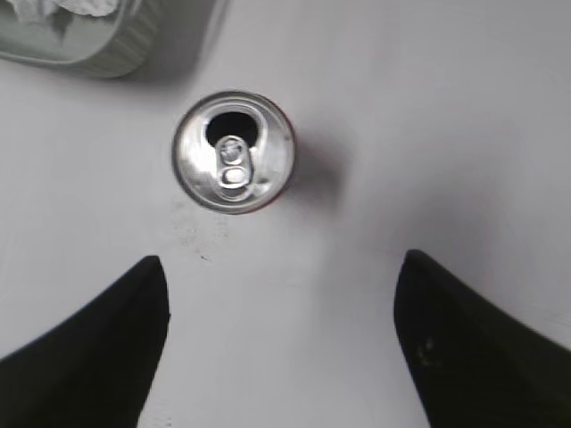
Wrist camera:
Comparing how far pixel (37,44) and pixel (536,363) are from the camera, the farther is pixel (37,44).
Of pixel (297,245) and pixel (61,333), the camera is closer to pixel (61,333).
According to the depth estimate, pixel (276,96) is 12.5 inches from the camera.
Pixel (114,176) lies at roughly 12.9 inches from the camera.
